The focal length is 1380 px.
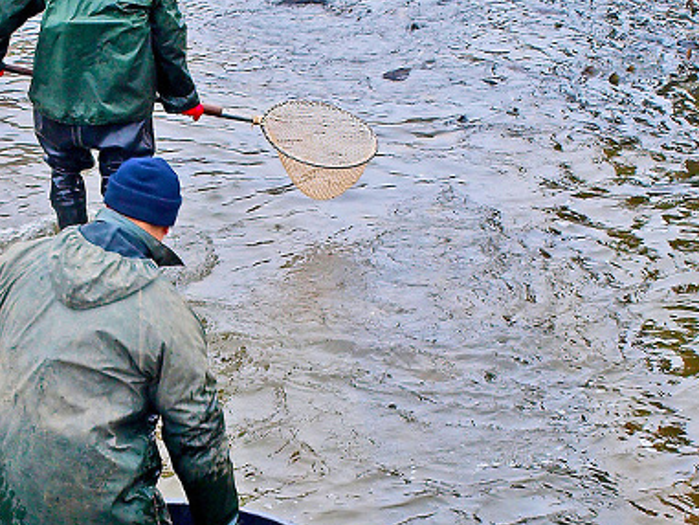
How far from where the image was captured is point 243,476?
6.06 m

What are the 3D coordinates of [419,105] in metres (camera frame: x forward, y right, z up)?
(10.01, 0.48, 1.11)

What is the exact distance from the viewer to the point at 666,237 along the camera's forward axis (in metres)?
8.21

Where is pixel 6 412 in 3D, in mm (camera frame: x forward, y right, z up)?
(4228, -1069, -467)

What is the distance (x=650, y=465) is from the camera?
247 inches

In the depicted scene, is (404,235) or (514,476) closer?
(514,476)

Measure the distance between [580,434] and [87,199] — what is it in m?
3.33

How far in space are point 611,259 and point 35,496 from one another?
14.8 ft

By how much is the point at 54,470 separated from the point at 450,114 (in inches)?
241

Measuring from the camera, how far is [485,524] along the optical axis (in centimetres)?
586

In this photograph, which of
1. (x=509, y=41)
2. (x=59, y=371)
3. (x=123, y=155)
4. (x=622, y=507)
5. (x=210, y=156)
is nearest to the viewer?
(x=59, y=371)

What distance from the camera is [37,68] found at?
705cm

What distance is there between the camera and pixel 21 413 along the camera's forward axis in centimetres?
419

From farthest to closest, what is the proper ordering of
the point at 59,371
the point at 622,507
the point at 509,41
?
the point at 509,41
the point at 622,507
the point at 59,371

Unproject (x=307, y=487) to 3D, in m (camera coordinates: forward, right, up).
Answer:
(6.02, -0.18, -0.98)

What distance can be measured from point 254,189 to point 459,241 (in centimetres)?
141

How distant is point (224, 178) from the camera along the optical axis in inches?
350

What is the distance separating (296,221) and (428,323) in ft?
4.54

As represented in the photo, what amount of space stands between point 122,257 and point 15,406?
569 millimetres

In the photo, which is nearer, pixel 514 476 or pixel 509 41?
pixel 514 476

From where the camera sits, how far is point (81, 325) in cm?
418

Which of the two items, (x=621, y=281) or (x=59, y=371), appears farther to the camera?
(x=621, y=281)

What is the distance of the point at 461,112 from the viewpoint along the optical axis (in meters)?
9.88
